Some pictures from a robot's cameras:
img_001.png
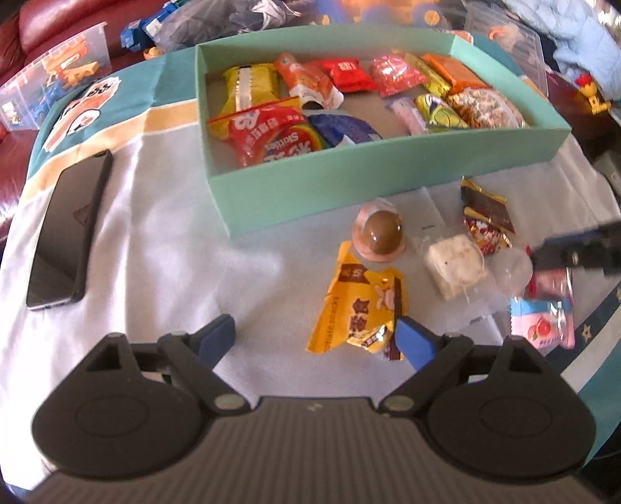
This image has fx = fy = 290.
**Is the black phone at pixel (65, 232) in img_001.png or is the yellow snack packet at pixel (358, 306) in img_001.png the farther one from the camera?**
black phone

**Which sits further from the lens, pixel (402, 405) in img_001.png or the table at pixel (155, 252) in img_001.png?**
table at pixel (155, 252) in img_001.png

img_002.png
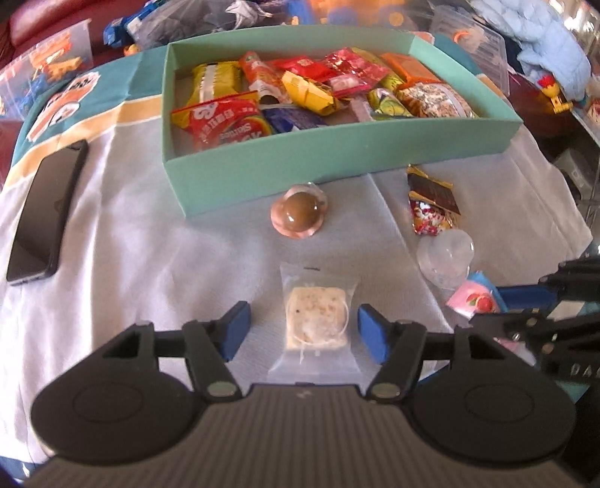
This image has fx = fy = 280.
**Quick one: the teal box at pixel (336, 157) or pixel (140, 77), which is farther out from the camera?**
pixel (140, 77)

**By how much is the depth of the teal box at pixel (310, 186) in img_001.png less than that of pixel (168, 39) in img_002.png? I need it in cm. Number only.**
23.4

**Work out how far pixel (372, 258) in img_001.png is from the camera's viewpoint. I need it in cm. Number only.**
18.6

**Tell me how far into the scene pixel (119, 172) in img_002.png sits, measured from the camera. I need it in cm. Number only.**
21.1

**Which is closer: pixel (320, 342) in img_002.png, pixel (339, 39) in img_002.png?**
pixel (320, 342) in img_002.png

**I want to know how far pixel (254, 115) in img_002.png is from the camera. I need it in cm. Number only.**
21.0

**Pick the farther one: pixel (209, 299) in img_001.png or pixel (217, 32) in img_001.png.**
pixel (217, 32) in img_001.png

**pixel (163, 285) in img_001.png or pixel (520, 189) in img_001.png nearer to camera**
pixel (163, 285) in img_001.png

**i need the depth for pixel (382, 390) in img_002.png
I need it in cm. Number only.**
5.9

